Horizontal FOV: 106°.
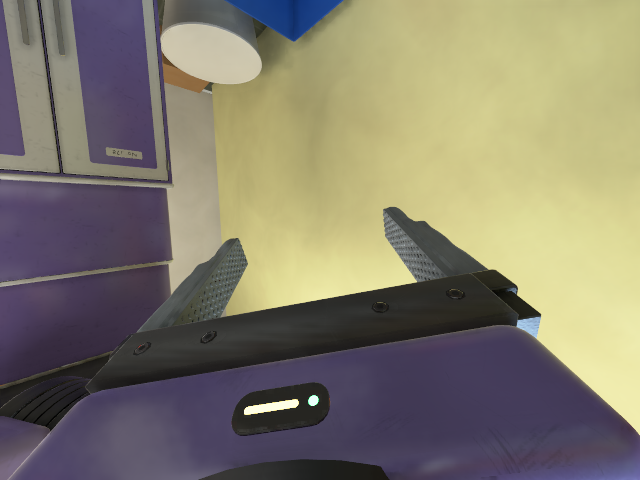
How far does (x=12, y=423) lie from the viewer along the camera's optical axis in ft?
0.761

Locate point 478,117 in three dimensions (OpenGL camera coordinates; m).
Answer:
(0.450, 0.348, -0.681)

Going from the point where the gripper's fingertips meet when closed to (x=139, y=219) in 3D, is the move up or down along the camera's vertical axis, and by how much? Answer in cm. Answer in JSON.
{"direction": "up", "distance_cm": 6.0}

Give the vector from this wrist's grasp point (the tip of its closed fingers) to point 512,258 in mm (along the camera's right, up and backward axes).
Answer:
(530, -52, -469)

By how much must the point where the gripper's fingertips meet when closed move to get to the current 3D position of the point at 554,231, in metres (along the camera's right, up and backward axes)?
(0.583, 0.019, -0.405)

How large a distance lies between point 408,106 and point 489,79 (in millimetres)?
231

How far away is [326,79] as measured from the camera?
1.072 meters

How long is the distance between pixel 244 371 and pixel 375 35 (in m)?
1.162

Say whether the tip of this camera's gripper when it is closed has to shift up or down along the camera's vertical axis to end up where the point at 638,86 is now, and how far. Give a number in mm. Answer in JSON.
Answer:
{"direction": "up", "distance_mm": 308}

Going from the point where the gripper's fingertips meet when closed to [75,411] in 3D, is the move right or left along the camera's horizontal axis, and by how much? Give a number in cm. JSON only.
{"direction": "left", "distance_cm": 5.0}

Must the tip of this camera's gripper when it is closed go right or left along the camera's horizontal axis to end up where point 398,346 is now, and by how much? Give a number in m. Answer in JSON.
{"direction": "right", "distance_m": 0.023}

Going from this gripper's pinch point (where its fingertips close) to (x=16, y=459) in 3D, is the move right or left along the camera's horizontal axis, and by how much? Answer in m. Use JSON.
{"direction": "left", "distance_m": 0.256}

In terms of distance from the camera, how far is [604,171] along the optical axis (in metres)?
0.525

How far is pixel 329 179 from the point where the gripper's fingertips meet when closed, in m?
0.970

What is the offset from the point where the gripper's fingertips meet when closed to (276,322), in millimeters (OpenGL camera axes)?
(-7, -26, 116)

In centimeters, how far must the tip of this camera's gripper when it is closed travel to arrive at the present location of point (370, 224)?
81.8

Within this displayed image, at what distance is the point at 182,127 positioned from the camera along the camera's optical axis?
1953 millimetres

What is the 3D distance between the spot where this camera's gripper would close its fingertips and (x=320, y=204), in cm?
100.0

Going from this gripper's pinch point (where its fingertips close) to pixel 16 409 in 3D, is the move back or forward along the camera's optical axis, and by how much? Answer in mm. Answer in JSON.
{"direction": "forward", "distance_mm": 72}

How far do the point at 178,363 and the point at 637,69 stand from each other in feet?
2.889
